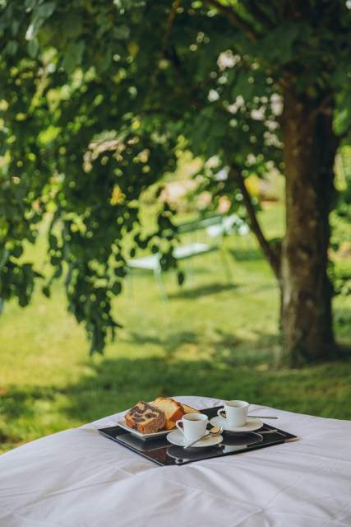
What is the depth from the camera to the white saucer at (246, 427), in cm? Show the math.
Edge pixels: (209, 422), (262, 426)
Actual span parallel to the image plane ≈ 12.8 cm
Span in pixels = √((262 - 209)² + (426 - 422)²) = 53 px
Focal length ≈ 1090 px
Distance from the camera = focal length · actual span / span in pixels = 1090 · 12.8 / 53 = 263.2 cm
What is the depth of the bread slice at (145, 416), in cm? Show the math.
Edge pixels: (124, 418), (165, 418)
Actual span parallel to the image plane ≈ 9.8 cm
Span in pixels = 165 - 124 = 41 px
Distance from the camera = focal length · actual span / span in pixels = 1090 · 9.8 / 41 = 260.5 cm
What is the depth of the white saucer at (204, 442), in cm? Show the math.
Edge pixels: (166, 438), (222, 440)
Actual span parallel to the image plane ≈ 12.9 cm
Span in pixels = √((222 - 166)² + (440 - 438)²) = 56 px
Distance from the camera = focal length · actual span / span in pixels = 1090 · 12.9 / 56 = 251.1 cm
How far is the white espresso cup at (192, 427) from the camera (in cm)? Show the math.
Edge pixels: (176, 425), (207, 425)
Actual span parallel to the image plane ≈ 7.1 cm
Span in pixels = 207 - 176 = 31 px
Distance from the camera = focal length · actual span / span in pixels = 1090 · 7.1 / 31 = 249.6 cm
